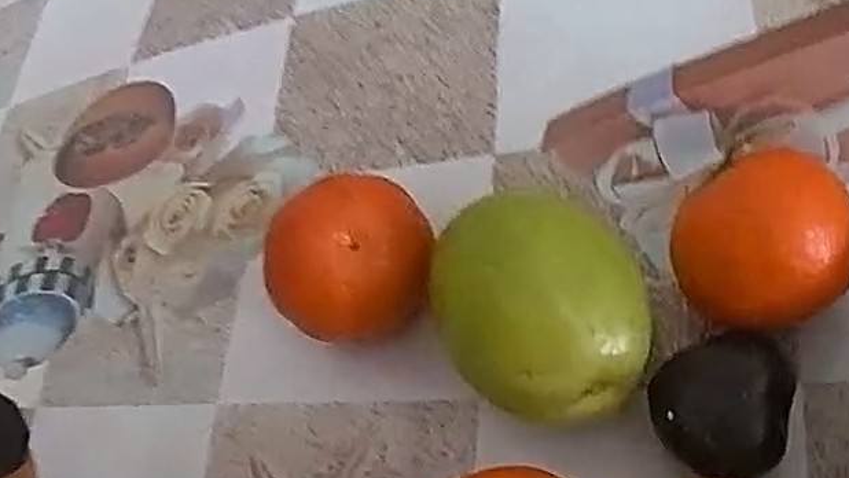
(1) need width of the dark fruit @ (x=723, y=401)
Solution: approx. 2.6 cm
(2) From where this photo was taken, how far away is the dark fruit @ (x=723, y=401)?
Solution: approx. 14.1 cm
